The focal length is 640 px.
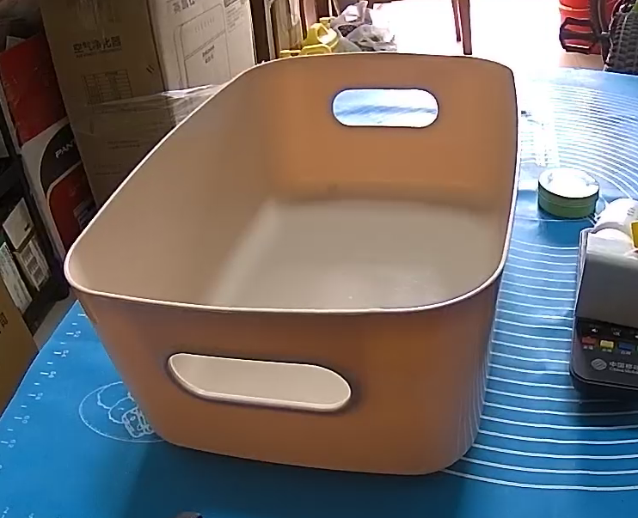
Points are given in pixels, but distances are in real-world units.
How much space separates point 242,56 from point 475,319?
3.996 ft

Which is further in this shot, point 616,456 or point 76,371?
point 76,371

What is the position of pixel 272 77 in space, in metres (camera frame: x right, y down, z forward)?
(-0.038, -0.138, 0.475)

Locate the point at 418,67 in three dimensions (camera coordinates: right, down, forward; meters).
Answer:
(0.068, -0.141, 0.452)

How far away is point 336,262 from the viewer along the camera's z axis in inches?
17.40

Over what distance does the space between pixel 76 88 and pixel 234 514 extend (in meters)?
1.024

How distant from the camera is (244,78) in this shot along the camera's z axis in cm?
45.6

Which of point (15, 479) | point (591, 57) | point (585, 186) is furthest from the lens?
point (591, 57)

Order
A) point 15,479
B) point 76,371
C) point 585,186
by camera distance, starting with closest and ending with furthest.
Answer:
point 15,479 → point 76,371 → point 585,186

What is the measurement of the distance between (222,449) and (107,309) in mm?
97

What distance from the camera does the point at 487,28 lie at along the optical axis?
2446 millimetres

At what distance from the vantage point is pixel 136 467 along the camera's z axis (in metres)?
0.325

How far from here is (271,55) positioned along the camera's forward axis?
1.486 meters

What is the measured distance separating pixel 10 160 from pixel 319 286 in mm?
920

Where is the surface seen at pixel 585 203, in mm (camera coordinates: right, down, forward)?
(196, -47, 453)

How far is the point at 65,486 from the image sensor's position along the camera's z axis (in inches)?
12.62

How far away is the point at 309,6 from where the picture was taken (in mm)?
1952

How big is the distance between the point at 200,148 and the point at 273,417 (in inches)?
8.08

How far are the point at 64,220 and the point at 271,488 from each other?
107.6cm

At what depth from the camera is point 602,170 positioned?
0.518m

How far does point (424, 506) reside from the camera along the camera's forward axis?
27.9 cm

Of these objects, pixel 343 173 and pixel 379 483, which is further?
pixel 343 173
